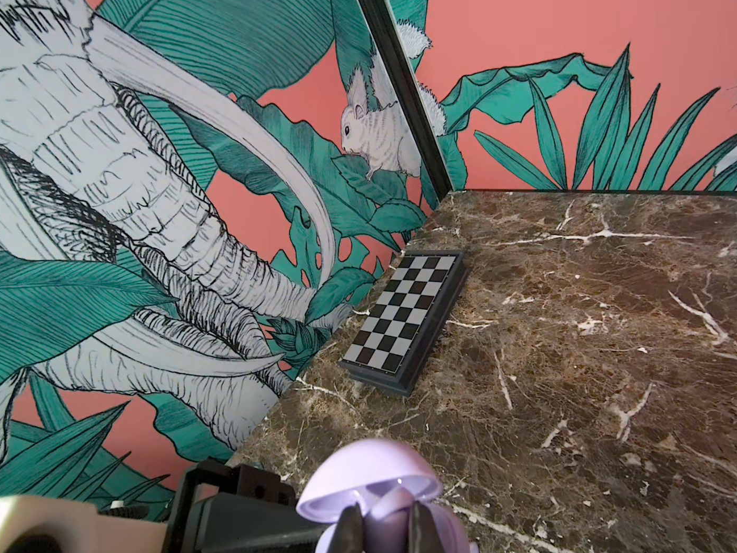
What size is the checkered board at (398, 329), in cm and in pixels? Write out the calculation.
Real size ≈ 25.0 cm
Edges: (372, 384), (436, 251)
Apparent size = √((436 − 372)² + (384 − 251)²) = 148 px
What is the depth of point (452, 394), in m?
0.483
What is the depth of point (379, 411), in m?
0.523
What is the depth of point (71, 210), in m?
0.440
